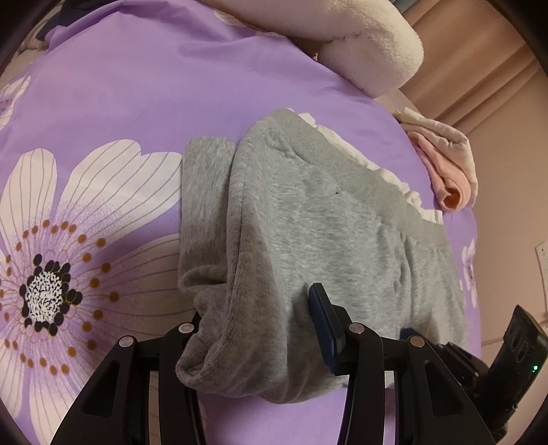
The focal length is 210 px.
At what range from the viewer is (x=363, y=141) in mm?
276

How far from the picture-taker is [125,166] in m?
0.119

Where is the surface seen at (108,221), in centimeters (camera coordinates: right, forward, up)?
(-10.2, 10.1, 0.9)

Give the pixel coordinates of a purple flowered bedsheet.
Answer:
(120,85)

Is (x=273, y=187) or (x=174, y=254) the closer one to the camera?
(x=174, y=254)

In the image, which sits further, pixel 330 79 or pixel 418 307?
pixel 330 79

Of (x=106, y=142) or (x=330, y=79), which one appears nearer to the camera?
(x=106, y=142)

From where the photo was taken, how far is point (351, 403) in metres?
0.044

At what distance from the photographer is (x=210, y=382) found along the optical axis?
0.191ft

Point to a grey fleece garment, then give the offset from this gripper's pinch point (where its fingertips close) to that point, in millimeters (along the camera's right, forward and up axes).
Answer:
[325, 239], offset (38, 17, 31)

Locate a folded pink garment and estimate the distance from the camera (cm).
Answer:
(445, 170), 31.8 cm

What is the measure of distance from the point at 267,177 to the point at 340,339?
122 mm

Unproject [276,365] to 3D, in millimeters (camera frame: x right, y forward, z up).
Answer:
(1, 75, -53)

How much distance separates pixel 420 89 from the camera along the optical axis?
0.737 meters

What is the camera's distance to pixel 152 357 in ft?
0.204

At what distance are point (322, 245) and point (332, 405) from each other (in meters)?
0.123

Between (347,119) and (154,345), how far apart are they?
1.067 feet

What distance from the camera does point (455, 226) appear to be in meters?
0.394

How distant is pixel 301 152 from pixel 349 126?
14.4cm

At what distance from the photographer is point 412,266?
0.203 metres
